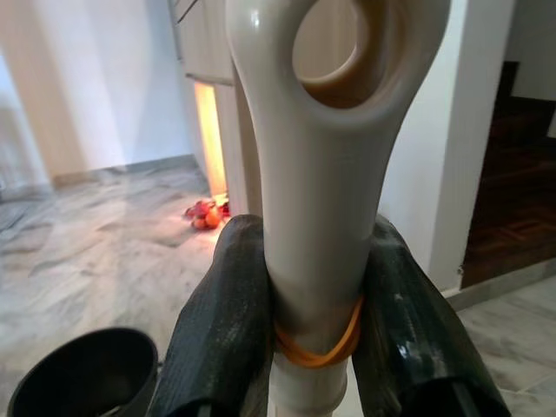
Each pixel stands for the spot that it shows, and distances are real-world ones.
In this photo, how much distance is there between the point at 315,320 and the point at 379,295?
0.01 meters

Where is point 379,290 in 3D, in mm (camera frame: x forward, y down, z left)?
(64, 15, -18)

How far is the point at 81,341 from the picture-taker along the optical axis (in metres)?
0.85

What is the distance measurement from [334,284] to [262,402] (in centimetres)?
2.3

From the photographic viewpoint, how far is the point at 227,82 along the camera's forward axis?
1.29 m

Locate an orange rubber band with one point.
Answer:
(314,359)

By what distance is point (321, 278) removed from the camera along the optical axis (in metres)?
0.06

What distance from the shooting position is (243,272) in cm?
6.3

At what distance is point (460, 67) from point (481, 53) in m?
0.06

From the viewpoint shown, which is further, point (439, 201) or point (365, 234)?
point (439, 201)

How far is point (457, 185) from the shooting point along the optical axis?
0.99 meters

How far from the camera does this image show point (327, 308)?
0.07m

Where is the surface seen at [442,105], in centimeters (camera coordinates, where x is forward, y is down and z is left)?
(91.8, -26.4, -42.1)

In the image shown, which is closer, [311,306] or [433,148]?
[311,306]

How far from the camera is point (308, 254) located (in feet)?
0.20

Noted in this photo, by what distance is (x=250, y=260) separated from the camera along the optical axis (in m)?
0.07

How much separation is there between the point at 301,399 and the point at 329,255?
0.05 meters

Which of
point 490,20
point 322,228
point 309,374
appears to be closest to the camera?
point 322,228
